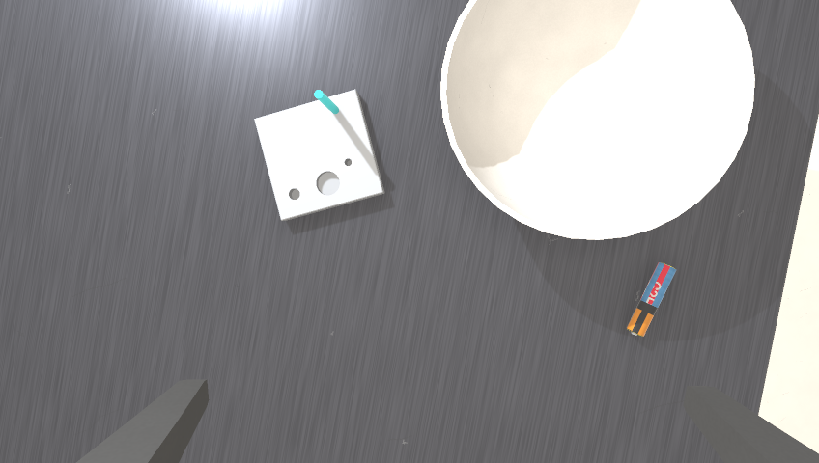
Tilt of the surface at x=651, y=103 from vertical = 52°
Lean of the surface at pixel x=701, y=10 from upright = 21°
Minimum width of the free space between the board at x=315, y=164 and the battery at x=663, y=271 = 16.6 cm
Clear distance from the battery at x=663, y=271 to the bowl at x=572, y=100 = 4.4 cm
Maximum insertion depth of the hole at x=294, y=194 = 0.6 cm
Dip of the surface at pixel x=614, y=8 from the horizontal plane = 48°
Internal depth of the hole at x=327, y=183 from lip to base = 0.5 cm
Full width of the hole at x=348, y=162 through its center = 0.5 cm
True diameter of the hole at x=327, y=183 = 1.5 cm
